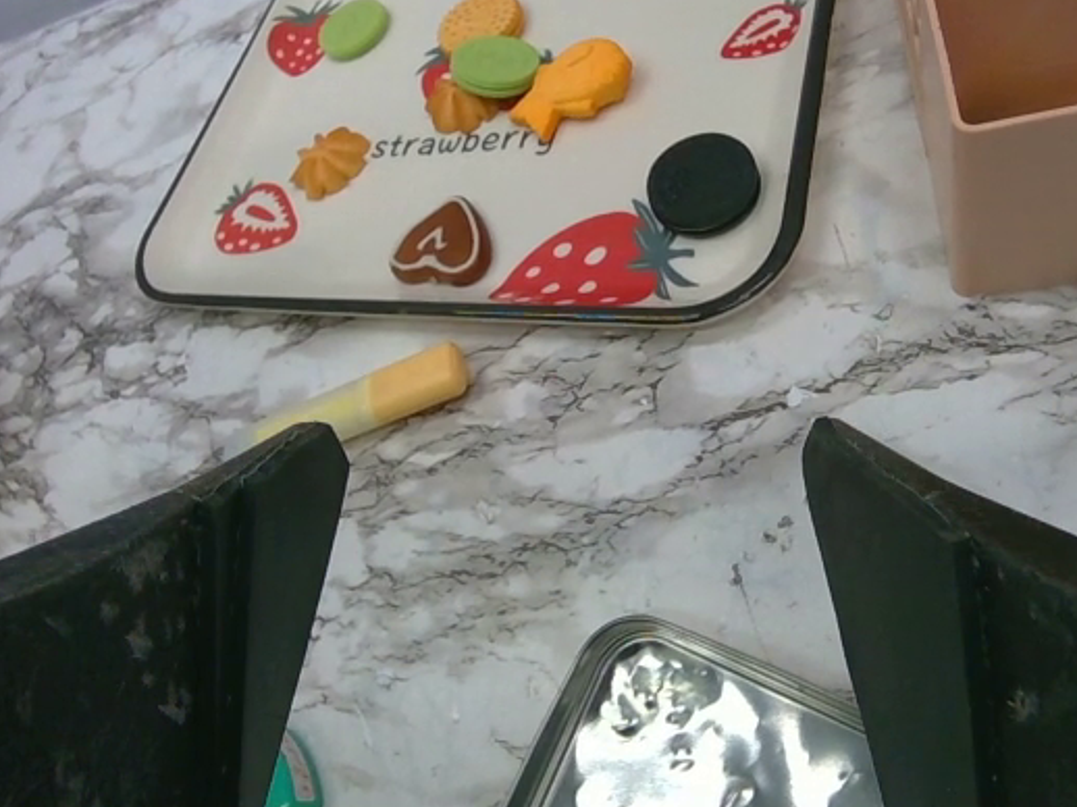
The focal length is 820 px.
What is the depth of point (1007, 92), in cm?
27.5
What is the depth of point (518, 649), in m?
0.279
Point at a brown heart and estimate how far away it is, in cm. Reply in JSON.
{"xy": [445, 248], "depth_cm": 36.3}
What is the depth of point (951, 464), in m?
0.258
